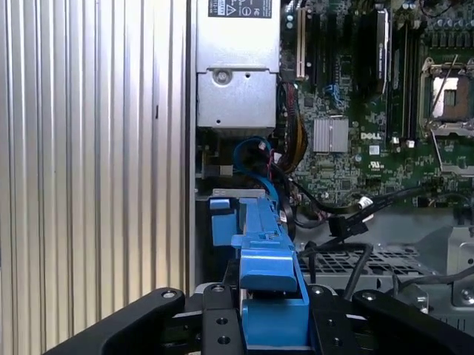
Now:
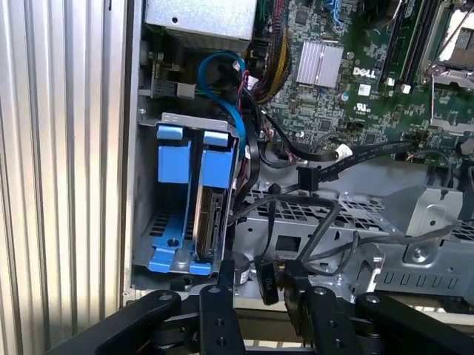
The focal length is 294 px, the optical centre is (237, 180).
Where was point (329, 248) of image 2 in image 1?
hidden
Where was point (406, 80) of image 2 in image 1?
[409, 136]
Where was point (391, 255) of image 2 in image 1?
[438, 299]
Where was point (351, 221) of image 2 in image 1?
[389, 269]
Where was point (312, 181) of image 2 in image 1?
[341, 229]
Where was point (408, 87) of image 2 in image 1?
[412, 142]
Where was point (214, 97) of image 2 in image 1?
[248, 173]
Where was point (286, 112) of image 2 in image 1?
[310, 178]
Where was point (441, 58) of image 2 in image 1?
[435, 115]
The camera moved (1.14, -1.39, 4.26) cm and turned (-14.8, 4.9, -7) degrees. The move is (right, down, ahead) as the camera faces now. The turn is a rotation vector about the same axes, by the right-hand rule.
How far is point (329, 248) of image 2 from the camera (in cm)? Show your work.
Match in image 1: hidden, so can't triangulate
Depth by eye ~ 29.4 cm
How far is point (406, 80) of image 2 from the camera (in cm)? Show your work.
Match in image 1: (409, 136)
Lens distortion: small
With the camera's turn undone = (409, 136) rotated by (14.8, -4.9, 7) degrees = (395, 79)
Disparity in x = 395 - 406 = -11 px
Pixels from centre = 395 - 237 = 158 px
Depth = (focal length * move right - pixels from centre * move ahead) / disparity = (294 * 1.14 - 158 * 4.26) / (-11) = (335.16 - 673.08) / (-11) = -337.92 / (-11) = 30.7 cm
